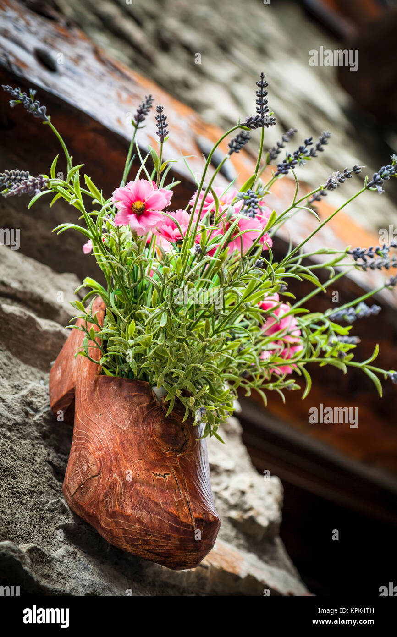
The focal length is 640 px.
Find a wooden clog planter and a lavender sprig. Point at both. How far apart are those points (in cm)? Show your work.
Wooden clog planter: at (134, 464), depth ~ 55.1 cm
Lavender sprig: at (261, 107), depth ~ 50.5 cm
Offset across the image ~ 31.1 cm
Depth offset = 55.1 - 50.5 = 4.6 cm
Distance = sqrt(offset across the image**2 + depth offset**2) = sqrt(31.1**2 + 4.6**2) = 31.4 cm
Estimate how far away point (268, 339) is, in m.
0.642
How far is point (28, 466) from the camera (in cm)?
60.4
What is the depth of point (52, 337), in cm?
73.4
